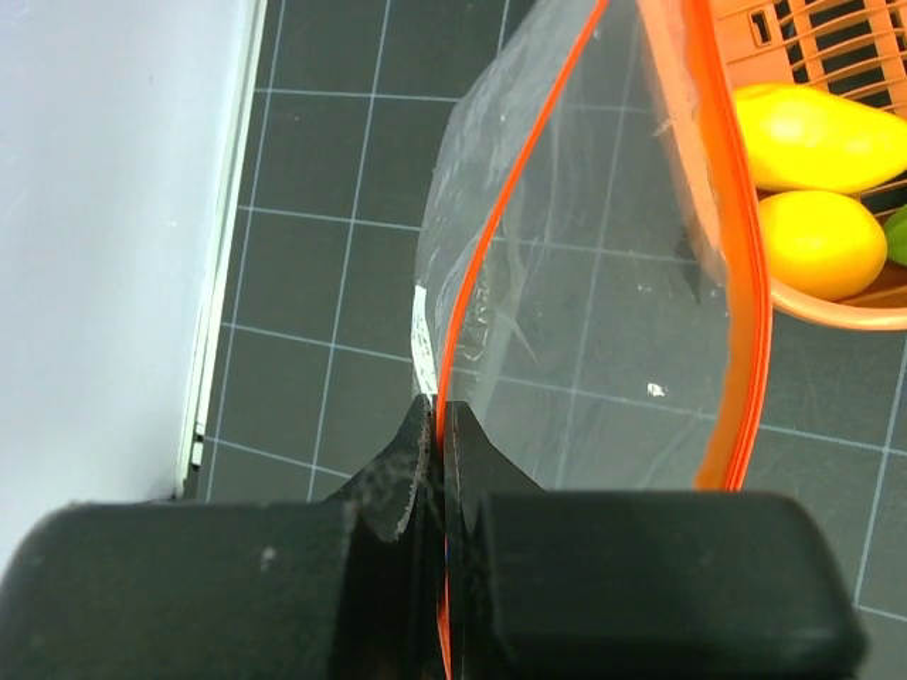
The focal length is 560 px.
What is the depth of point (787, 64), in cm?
36.5
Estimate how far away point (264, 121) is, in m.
0.50
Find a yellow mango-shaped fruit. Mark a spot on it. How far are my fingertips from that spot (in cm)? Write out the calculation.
Where the fingertips would meet: pixel (442, 411), depth ≈ 14.9 cm
Yellow mango-shaped fruit: pixel (811, 138), depth ≈ 30.8 cm
Ahead = object depth - fingertip depth = 30.8 - 14.9 = 15.9 cm
Right of the fingertips ≈ 20.3 cm
Down from the fingertips ≈ -13.3 cm
Distance = √(ahead² + right² + down²) = √(15.9² + 20.3² + (-13.3)²) = 29.0 cm
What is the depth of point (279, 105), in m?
0.50
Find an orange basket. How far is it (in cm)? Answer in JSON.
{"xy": [839, 46], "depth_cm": 35.4}
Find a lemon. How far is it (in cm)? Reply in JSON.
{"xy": [826, 247], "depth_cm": 30.4}
